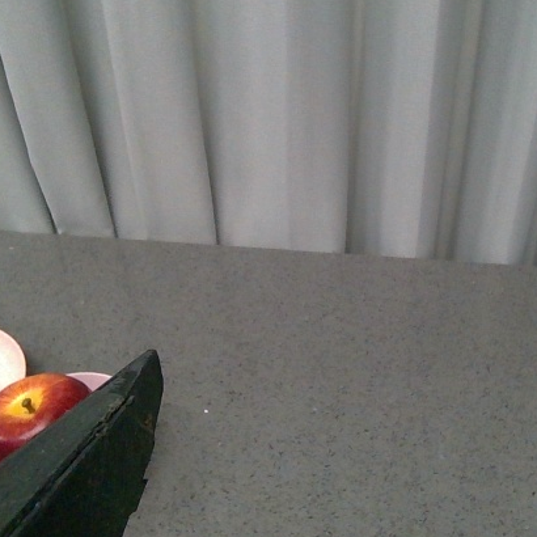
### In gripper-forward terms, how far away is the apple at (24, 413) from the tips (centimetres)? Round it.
17 centimetres

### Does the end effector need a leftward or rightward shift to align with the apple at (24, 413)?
Left

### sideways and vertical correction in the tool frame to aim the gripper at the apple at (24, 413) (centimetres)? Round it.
Left: 21 centimetres, down: 20 centimetres

